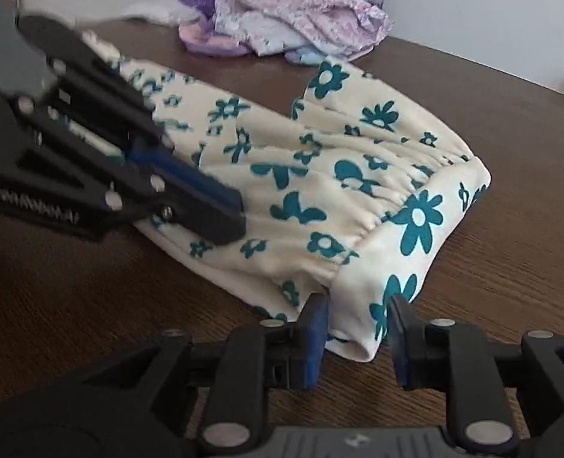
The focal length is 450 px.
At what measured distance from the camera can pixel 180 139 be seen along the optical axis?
0.283 meters

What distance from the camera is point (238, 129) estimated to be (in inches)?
11.14

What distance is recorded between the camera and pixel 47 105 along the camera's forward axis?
0.170m

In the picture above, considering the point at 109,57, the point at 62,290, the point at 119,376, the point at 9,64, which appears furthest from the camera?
the point at 109,57

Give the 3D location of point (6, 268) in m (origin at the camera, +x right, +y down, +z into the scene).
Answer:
(-0.142, 0.022, 0.197)

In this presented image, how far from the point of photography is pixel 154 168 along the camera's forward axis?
18.6cm

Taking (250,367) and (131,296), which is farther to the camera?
(131,296)

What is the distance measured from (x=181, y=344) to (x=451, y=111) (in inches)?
16.75

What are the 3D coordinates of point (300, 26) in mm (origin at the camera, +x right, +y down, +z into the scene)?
(17, -248, 513)

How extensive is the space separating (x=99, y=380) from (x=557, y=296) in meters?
0.232

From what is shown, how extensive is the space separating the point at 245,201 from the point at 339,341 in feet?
0.266

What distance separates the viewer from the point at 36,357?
6.36 inches

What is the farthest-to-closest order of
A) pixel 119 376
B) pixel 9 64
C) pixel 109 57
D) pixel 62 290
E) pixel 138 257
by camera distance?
pixel 109 57, pixel 138 257, pixel 62 290, pixel 9 64, pixel 119 376

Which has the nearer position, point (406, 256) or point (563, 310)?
point (406, 256)

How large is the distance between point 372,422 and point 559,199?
0.256 metres

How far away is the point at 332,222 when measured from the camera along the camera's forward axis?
188 mm

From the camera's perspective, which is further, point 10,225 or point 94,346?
point 10,225

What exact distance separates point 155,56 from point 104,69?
1.021 feet

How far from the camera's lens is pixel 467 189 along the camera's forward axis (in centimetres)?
22.6

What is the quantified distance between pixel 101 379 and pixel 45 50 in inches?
6.55

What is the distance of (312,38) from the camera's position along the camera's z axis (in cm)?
50.1

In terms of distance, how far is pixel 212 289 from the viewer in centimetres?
20.5

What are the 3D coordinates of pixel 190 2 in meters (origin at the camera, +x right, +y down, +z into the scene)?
(-0.162, -0.360, 0.655)
